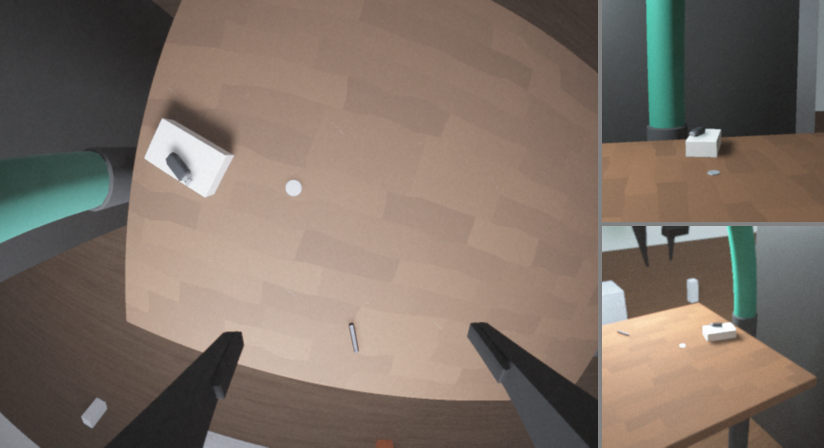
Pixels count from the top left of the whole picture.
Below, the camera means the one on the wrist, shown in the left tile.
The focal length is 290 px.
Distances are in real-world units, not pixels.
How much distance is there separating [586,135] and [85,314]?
2065mm

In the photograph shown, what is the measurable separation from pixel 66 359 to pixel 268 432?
58.07 inches

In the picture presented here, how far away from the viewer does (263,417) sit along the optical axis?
53.44 inches

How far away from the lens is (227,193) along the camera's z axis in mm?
347

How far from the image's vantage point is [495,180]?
311mm

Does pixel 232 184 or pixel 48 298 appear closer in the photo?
pixel 232 184

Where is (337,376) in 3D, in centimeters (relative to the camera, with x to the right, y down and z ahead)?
(5.4, 22.7, 39.5)

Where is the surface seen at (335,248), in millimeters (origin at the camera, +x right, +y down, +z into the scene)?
(44, 30, 350)

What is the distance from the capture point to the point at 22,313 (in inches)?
56.64

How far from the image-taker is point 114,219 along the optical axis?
2.408ft

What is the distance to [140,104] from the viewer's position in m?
0.693

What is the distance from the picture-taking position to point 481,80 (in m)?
0.285

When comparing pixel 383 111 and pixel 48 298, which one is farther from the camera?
pixel 48 298

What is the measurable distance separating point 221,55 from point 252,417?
5.427 ft

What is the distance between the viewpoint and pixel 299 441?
4.559 ft

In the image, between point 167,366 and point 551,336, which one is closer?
point 551,336

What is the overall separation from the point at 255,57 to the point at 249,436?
183.7cm
